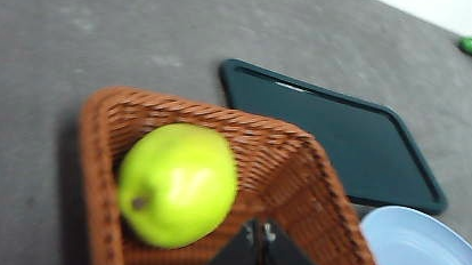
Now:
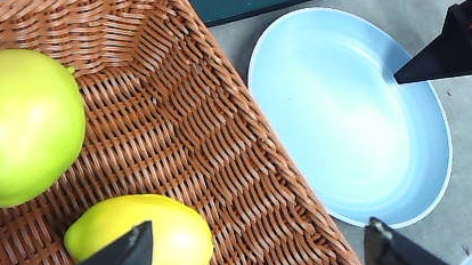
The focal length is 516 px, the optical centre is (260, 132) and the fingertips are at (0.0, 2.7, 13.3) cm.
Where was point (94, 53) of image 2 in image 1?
[240, 172]
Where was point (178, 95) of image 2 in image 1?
[297, 227]
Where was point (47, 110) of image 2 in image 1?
[216, 171]
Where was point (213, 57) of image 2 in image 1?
[339, 197]
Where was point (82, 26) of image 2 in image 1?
[242, 146]
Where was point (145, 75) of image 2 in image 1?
[271, 206]
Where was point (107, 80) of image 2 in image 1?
[239, 199]
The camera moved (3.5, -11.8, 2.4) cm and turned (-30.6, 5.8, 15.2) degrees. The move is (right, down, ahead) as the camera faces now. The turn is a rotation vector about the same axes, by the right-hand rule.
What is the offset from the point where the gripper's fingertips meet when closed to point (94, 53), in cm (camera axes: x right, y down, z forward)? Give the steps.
In image 1: (240, 172)
Lens distortion: small
With the camera's turn undone = (240, 172) rotated by (30.6, -5.8, -15.2) degrees = (154, -107)
Shift in y = -107 - 53 = -160 px
Pixels from centre = -107 - 132 = -239 px
Depth = (focal length * move down - pixels from centre * move ahead) / shift = (516 * (-11.8) - (-239) * 2.4) / (-160) = (-6088.8 - (-573.6)) / (-160) = -5515.2 / (-160) = 34.5 cm
Right of the camera = (x - centre x) * depth / focal length = (94 - 260) * 34.5 / 516 = -11.1 cm
Down from the camera = (y - centre y) * depth / focal length = (53 - 132) * 34.5 / 516 = -5.3 cm
Offset = (right, down, depth) - fingertips = (-11.1, -5.3, 34.5) - (0.0, 2.7, 13.3) = (-11.1, -8.0, 21.2) cm
If I closed now, would that point be between the fingertips? no
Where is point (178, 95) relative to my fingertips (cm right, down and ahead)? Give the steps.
In image 1: (297, 227)
Lens distortion: small
With the camera's turn undone = (297, 227) rotated by (30.6, -5.8, -15.2) degrees = (231, -61)
Shift in y = -61 - 95 = -156 px
Pixels from centre = -61 - 132 = -193 px
Depth = (focal length * move down - pixels from centre * move ahead) / shift = (516 * (-11.8) - (-193) * 2.4) / (-156) = (-6088.8 - (-463.2)) / (-156) = -5625.6 / (-156) = 36.1 cm
Right of the camera = (x - centre x) * depth / focal length = (178 - 260) * 36.1 / 516 = -5.7 cm
Down from the camera = (y - centre y) * depth / focal length = (95 - 132) * 36.1 / 516 = -2.6 cm
Offset = (right, down, depth) - fingertips = (-5.7, -2.6, 36.1) - (0.0, 2.7, 13.3) = (-5.7, -5.3, 22.8) cm
If I closed now, would that point be between the fingertips? no
